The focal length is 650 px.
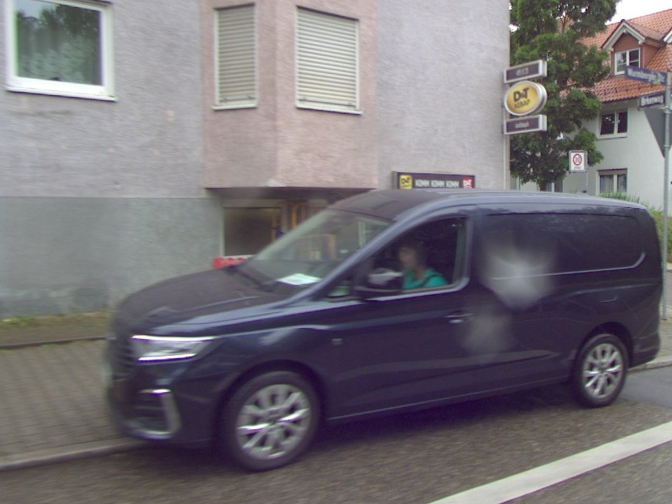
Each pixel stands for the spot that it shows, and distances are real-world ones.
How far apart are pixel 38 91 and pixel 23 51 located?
0.75 m

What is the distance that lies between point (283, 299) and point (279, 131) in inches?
208

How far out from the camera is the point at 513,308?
195 inches

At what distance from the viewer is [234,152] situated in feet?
31.4

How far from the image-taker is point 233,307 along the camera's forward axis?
4207 millimetres

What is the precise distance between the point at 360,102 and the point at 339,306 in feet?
20.0

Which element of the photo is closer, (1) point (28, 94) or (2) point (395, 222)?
(2) point (395, 222)

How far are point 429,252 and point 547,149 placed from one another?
23520 mm

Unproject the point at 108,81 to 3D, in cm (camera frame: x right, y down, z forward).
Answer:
(-303, -223, 921)

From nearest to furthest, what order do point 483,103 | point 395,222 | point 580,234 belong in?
point 395,222 → point 580,234 → point 483,103

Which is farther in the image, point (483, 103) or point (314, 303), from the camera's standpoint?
point (483, 103)

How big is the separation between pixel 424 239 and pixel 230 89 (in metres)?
5.37

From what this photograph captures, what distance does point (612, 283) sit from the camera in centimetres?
540

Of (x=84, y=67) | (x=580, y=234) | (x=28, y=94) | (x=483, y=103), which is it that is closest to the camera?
(x=580, y=234)

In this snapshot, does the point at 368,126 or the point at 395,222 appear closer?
the point at 395,222

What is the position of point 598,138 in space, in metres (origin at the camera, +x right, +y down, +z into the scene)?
(12.58, -5.22, 29.55)

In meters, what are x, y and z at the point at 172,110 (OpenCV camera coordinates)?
(-2.28, -1.95, 9.59)

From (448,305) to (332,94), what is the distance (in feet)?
18.8

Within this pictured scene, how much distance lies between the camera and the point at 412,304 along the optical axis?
460 centimetres

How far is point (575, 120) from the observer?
2726 centimetres

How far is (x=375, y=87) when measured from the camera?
10017 millimetres

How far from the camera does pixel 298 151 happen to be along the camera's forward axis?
9398 millimetres

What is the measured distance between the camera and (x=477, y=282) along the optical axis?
15.6 ft
